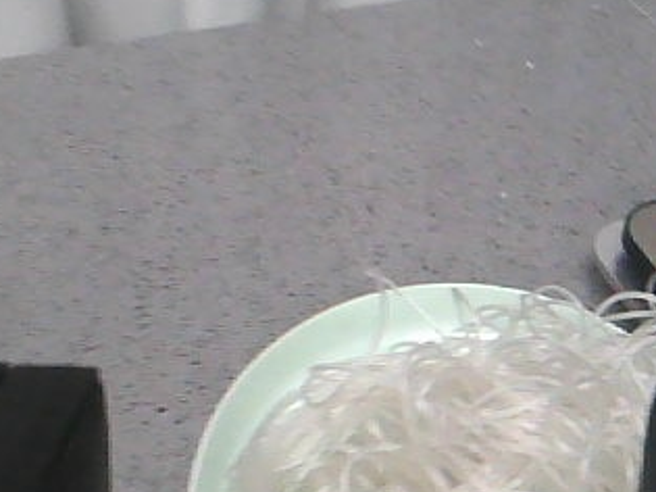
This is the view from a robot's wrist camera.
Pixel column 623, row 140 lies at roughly 518mm from the camera.
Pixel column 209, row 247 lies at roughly 460mm from the camera.
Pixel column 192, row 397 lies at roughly 396mm from the camera.
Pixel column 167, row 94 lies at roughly 556mm from the camera.
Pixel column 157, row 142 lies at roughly 522mm from the camera.
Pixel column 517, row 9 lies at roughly 631mm from the camera.
